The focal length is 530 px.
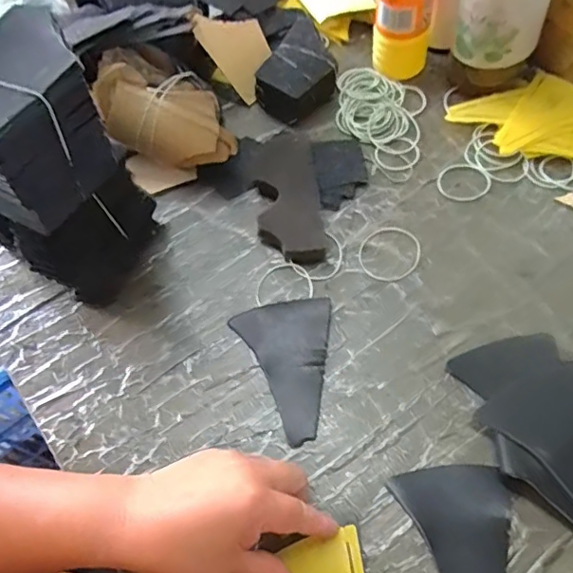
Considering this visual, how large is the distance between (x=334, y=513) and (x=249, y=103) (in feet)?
1.429

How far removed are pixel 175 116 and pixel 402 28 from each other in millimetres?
232

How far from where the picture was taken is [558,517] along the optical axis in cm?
34.1

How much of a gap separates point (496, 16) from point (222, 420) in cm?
40.5

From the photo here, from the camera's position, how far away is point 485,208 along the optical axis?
0.491 m

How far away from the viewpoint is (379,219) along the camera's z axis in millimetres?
495

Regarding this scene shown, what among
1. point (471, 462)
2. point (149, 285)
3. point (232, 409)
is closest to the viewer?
point (471, 462)

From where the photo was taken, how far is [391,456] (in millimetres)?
377

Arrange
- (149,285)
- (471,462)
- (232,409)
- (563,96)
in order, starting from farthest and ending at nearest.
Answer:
(563,96), (149,285), (232,409), (471,462)

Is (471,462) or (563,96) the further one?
(563,96)

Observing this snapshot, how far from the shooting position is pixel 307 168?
49.9cm

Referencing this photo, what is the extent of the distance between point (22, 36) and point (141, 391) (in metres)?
0.252

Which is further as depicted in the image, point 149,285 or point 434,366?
point 149,285

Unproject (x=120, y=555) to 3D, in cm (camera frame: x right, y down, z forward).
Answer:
(-9.5, 15.5, 28.6)

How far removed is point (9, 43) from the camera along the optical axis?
36.1cm

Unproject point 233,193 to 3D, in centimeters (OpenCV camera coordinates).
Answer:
(-5.0, -8.5, 52.7)

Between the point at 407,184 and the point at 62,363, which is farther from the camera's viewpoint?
the point at 407,184

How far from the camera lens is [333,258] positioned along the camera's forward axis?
18.84 inches

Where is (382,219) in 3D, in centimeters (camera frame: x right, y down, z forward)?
(8.7, -5.7, 49.6)

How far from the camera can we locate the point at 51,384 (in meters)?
0.433

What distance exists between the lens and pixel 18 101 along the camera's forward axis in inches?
13.00

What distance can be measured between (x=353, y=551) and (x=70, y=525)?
0.596 ft

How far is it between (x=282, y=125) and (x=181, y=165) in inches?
4.58
